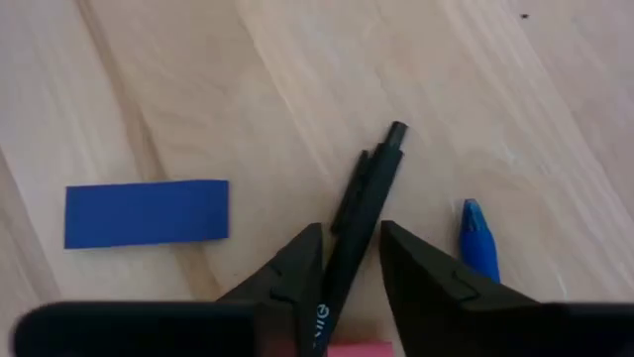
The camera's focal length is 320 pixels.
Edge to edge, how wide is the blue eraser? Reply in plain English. 0.018 meters
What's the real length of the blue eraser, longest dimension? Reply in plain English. I'd put the blue eraser at 0.047 meters.
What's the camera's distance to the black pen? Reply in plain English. About 0.096 meters.
